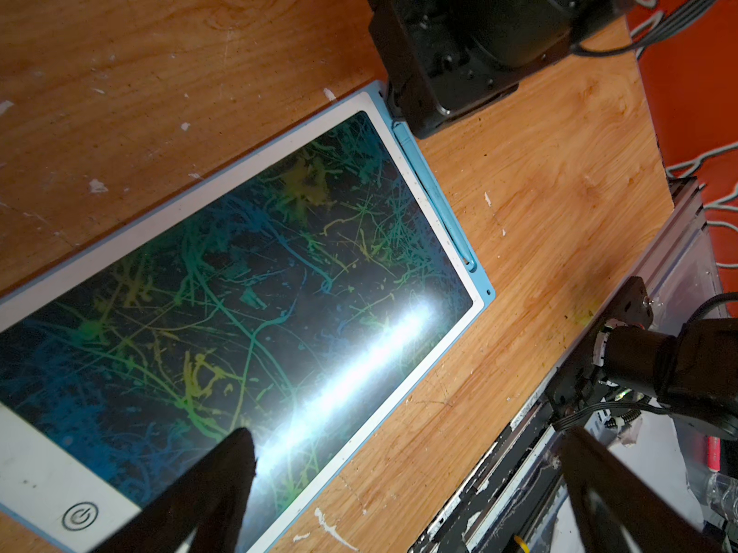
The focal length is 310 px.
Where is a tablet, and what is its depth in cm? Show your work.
Location: (270, 308)
Endpoints: (135, 221), (304, 509)
Size in pixels = sqrt((304 - 135)^2 + (509 - 221)^2) = 334 px
Real size: about 19.4 cm
Depth = focal length * real size / size in pixels = 310 * 19.4 / 334 = 18.0 cm
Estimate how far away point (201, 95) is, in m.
0.174
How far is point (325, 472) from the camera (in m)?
0.214
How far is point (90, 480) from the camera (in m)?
0.156
